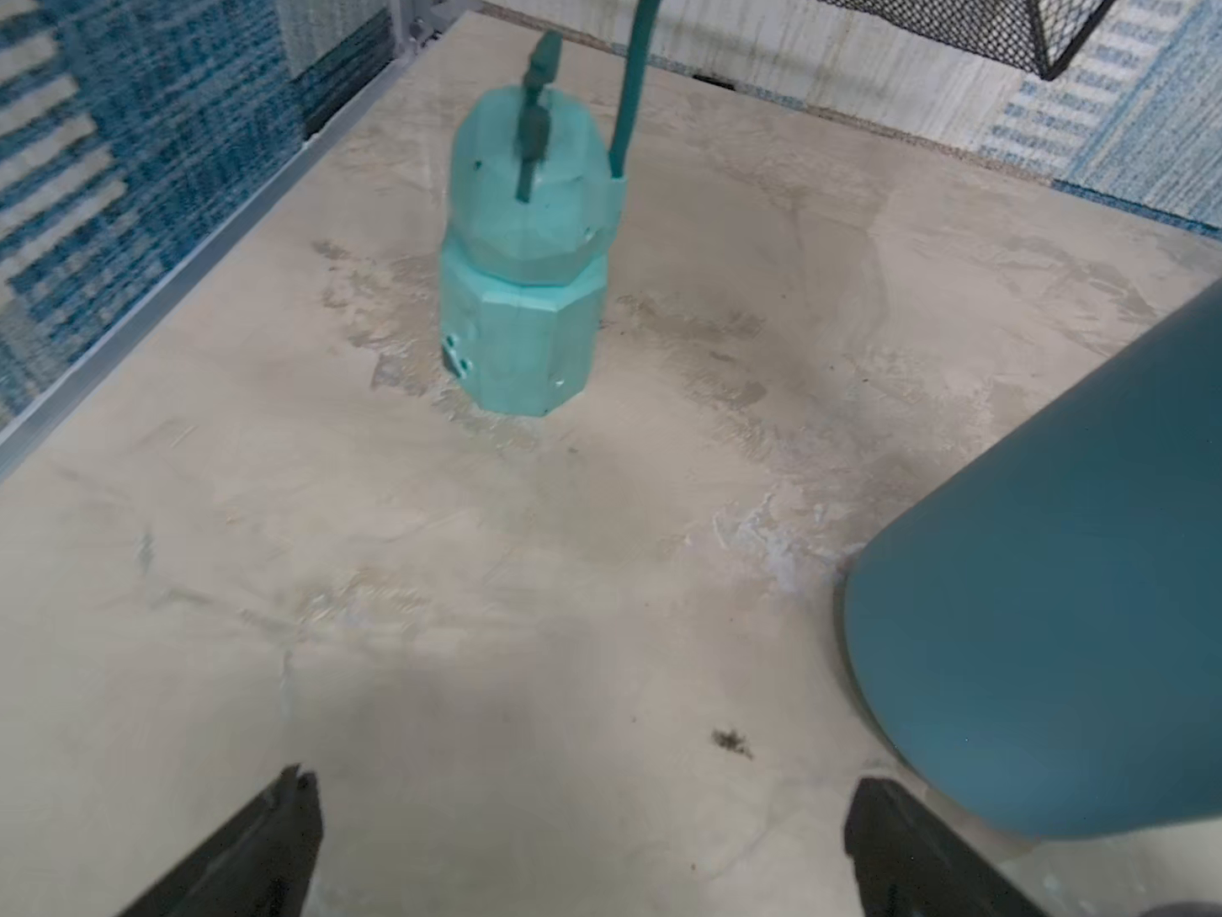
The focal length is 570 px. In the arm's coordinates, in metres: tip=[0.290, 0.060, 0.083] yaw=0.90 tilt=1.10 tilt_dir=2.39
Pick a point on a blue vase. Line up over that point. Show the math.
Blue vase: pixel (1122, 564)
Going straight down, the gripper lands at: (550, 849)
Error right in the picture ≈ 0.103 m
Error up in the picture ≈ 0.038 m
Picture right, in the arm's axes = (cos(yaw), sin(yaw)) = (cos(0.90), sin(0.90)) = (0.622, 0.783)
Picture up, in the arm's axes = (-sin(yaw), cos(yaw)) = (-0.783, 0.622)
Move = error right × picture right + error up × picture up = 0.103 × (0.622, 0.783) + 0.038 × (-0.783, 0.622) = (0.034, 0.104) m
Goal = tip + move = (0.290, 0.060) + (0.034, 0.104) = (0.324, 0.164) m
Length of the move = √(0.034² + 0.104²) = 0.109 m
Already lined up (within 0.02 m)? 0.109 ≥ 0.02, so no
